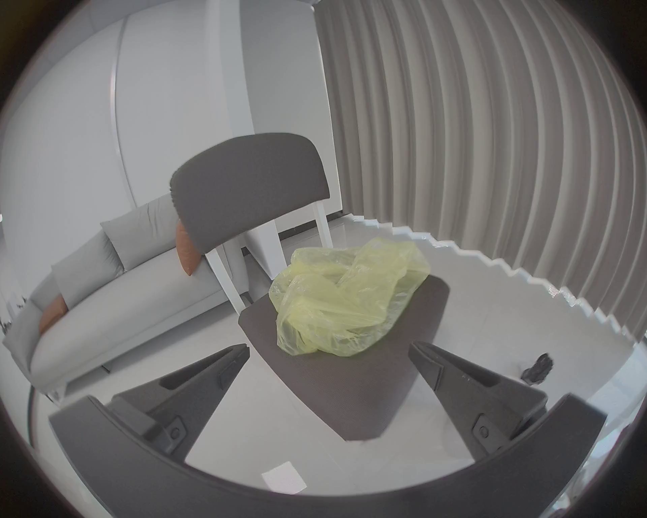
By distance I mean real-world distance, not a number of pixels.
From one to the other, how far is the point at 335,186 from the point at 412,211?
38.59 inches

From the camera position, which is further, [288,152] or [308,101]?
[308,101]

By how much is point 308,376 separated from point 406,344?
175 millimetres

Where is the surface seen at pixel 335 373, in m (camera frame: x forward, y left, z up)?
(0.252, -0.019, -0.182)

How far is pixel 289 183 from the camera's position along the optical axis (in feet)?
1.411

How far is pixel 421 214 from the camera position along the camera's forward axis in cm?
141.0

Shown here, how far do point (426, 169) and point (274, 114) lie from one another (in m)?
1.440

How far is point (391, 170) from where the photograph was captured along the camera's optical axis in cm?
148.3

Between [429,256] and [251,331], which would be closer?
[251,331]

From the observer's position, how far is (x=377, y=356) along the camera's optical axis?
0.267m

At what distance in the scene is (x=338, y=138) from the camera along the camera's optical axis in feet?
5.753

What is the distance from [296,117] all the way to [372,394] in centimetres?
204.9

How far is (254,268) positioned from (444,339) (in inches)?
55.67

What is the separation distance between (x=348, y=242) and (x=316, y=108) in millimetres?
1494

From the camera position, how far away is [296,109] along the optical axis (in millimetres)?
1395

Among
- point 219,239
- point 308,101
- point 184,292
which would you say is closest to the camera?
point 219,239

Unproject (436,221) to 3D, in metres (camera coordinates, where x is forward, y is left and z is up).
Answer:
(1.316, -0.953, 0.327)

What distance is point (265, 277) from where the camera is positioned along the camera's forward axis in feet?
4.274

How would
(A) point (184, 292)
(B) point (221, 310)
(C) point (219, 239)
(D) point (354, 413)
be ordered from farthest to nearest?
1. (B) point (221, 310)
2. (A) point (184, 292)
3. (C) point (219, 239)
4. (D) point (354, 413)

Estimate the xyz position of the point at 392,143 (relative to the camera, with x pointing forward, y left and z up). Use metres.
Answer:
(1.268, -0.587, 0.989)

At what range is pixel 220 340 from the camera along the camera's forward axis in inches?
33.75

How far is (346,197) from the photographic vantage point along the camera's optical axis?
6.937 feet

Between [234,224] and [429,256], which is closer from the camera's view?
[234,224]
